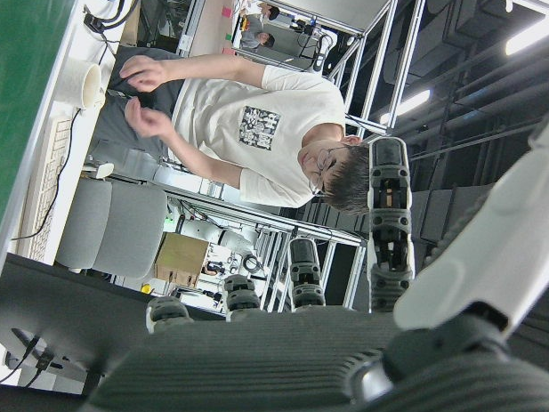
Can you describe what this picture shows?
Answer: A sideways view past a robot hand's fingers shows a man in a white T-shirt looking down in a workshop-like room with metal frames, a grey chair, and a desk with a keyboard and mug.
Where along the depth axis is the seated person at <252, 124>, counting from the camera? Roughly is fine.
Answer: ~144 centimeters
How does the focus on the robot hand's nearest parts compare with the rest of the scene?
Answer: The parts of the hand closest to the camera look blurry, while the rest of the scene is fairly clear.
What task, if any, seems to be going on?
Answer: No robot task is clear, as the robot hand isn't visibly holding anything and the man in front is looking down with his hands near his lap.
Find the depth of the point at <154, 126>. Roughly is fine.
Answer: ~131 centimeters
